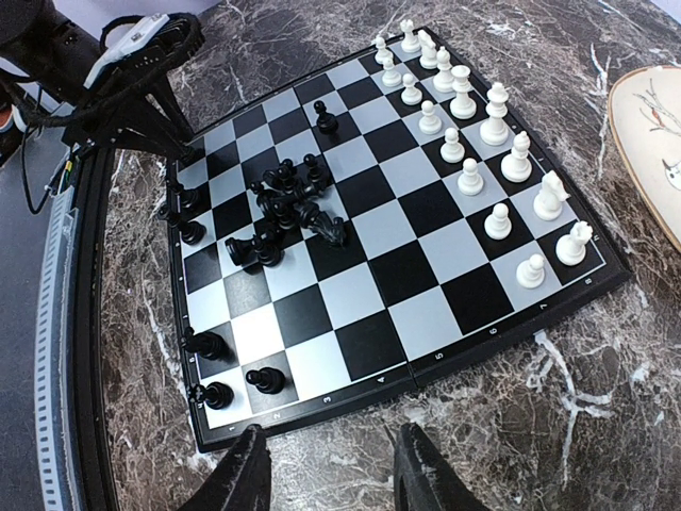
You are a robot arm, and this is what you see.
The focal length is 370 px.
The gripper needs to line up with the round beige plate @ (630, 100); what side-to-side move does that take? No need to be exact. Spell it out. two hundred twenty-eight millimetres right
Where does the round beige plate lie vertically with respect to the gripper's line of approach, according to the wrist camera? No need to be exact. Spell it out. one hundred ten millimetres up
In this wrist-cam shot, is the black pawn @ (268, 380) right of the fingers? no
Work out how far left or right the small square black-and-silver checkered chessboard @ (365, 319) is from the claw. No need to be exact. Spell it out. nineteen millimetres right
